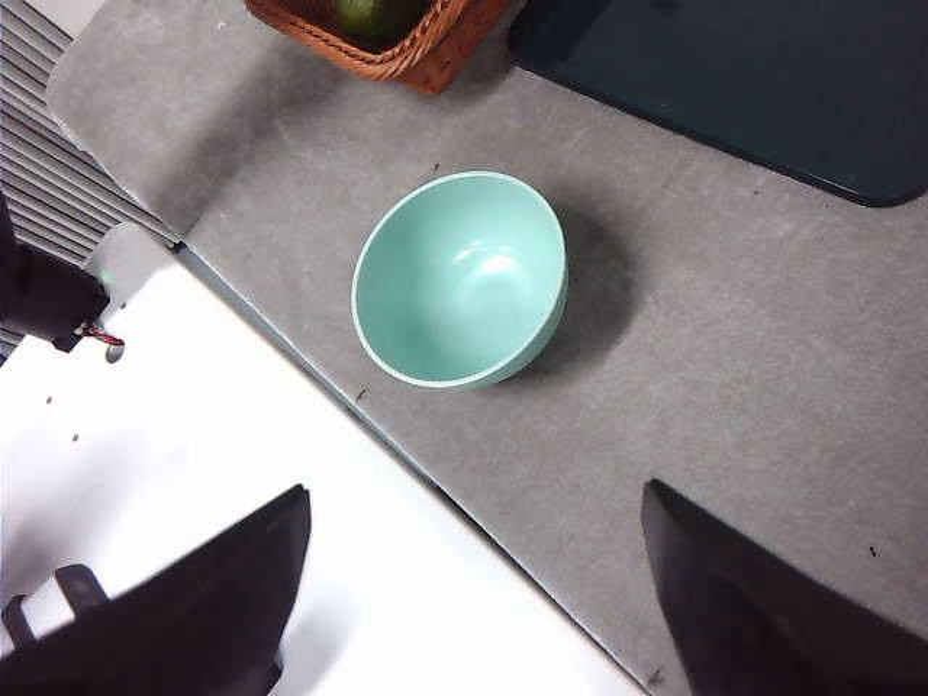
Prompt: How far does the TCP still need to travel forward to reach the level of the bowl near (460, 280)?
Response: 274 millimeters

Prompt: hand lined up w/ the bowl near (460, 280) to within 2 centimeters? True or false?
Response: false

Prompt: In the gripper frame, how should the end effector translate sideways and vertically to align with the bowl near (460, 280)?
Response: left 9 millimeters; down 33 millimeters

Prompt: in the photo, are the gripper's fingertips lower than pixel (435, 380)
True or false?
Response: true

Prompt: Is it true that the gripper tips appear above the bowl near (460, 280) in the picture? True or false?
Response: false

